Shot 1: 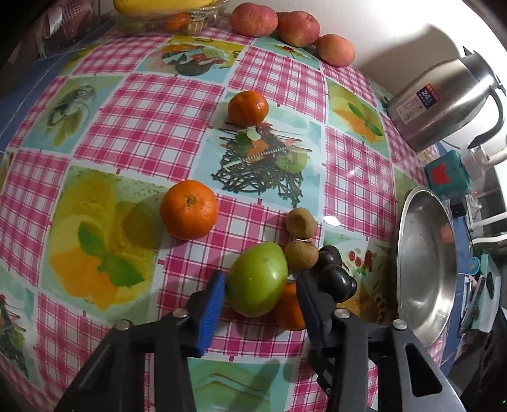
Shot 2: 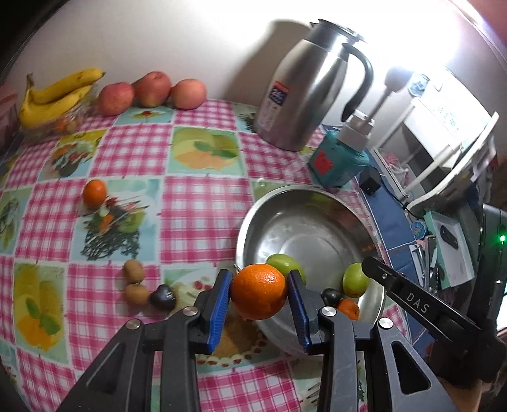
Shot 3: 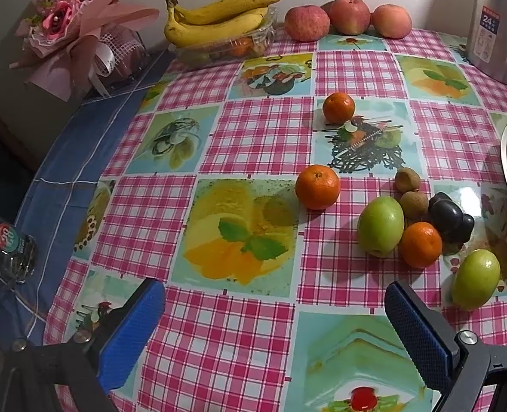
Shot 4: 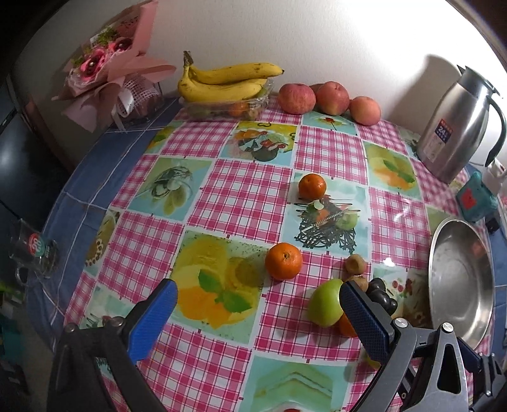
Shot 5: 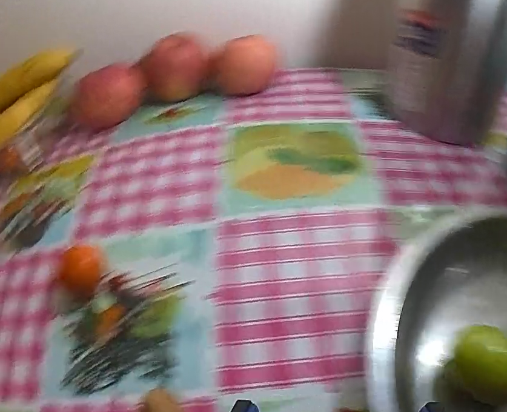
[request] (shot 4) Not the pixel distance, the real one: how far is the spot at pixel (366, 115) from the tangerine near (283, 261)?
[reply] 36.0 centimeters
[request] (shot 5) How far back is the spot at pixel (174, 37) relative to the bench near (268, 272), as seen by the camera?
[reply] The spot at pixel (174, 37) is 15.7 centimeters farther back.
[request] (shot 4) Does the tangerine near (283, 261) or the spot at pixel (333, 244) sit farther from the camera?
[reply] The spot at pixel (333, 244) is further away.
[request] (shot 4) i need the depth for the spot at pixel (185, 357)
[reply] 17.0 centimeters from the camera.
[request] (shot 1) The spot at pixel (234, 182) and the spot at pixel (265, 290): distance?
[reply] Close to 9.1 centimeters.
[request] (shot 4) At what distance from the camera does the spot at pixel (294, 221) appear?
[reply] About 24.7 centimeters.
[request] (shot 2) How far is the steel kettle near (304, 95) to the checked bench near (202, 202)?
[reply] That's roughly 24.2 centimeters.
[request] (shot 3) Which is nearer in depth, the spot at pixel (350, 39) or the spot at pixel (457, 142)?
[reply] The closer one is the spot at pixel (457, 142).
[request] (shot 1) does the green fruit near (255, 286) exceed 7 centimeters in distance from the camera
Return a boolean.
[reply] true
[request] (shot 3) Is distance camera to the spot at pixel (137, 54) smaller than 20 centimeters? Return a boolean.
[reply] false
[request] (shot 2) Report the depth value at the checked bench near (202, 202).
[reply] I'd estimate 24.5 centimeters.
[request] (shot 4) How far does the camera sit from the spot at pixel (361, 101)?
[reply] Depth: 31.0 centimeters.
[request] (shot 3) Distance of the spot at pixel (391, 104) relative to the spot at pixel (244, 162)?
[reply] Around 19.6 centimeters, point to point.
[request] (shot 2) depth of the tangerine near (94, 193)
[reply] Its depth is about 16.9 centimeters.
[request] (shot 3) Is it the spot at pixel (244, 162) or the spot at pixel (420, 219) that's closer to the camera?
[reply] The closer one is the spot at pixel (420, 219).
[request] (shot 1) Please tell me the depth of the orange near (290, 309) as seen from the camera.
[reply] 11.8 centimeters or so.
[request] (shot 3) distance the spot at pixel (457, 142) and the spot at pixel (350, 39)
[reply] They're about 27.5 centimeters apart.
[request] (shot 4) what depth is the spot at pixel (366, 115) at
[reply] It's about 31.9 centimeters away.
